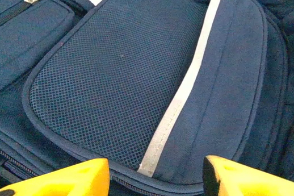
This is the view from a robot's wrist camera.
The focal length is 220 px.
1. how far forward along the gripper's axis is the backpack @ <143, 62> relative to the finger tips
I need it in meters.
around 0.103 m
